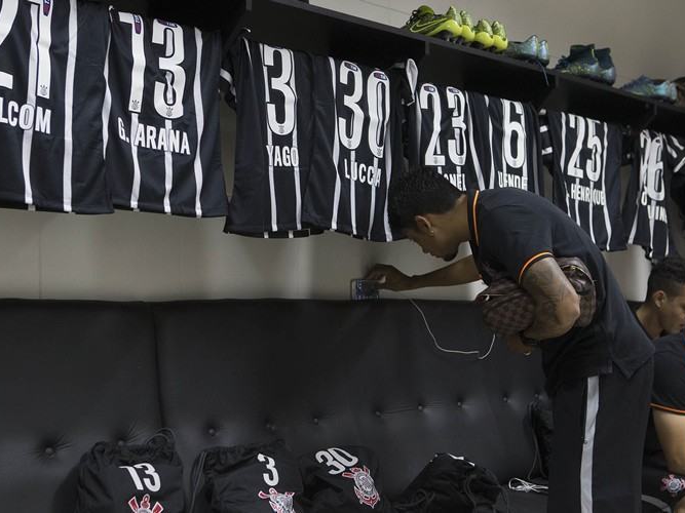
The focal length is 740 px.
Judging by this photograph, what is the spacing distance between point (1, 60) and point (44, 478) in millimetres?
1132

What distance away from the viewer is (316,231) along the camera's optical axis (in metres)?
2.62

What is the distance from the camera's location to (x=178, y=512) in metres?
2.05

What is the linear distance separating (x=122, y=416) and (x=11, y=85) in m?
0.99

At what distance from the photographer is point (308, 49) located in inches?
106

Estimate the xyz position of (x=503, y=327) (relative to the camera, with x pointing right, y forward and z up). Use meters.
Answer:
(0.44, 1.99, -0.19)

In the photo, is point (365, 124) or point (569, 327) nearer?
point (569, 327)

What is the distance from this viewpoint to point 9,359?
6.71 feet

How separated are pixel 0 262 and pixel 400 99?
1535 mm

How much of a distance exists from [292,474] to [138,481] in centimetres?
47

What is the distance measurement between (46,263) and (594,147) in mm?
2523

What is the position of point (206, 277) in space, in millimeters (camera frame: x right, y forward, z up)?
(-489, 2654, -76)

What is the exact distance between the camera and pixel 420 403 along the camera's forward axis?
2.88 m

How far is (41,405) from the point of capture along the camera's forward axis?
2.07 metres

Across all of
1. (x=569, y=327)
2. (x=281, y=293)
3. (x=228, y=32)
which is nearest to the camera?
(x=569, y=327)

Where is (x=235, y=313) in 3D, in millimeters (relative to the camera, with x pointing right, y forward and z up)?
(-361, 2486, -193)

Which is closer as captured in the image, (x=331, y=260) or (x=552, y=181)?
(x=331, y=260)

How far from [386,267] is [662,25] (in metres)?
3.02

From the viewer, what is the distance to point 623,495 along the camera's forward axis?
6.58 ft

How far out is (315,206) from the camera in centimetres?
251

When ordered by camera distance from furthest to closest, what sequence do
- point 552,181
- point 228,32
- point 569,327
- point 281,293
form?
point 552,181 > point 281,293 > point 228,32 > point 569,327

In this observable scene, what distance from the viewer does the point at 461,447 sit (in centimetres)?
287

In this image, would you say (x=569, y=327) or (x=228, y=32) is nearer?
(x=569, y=327)
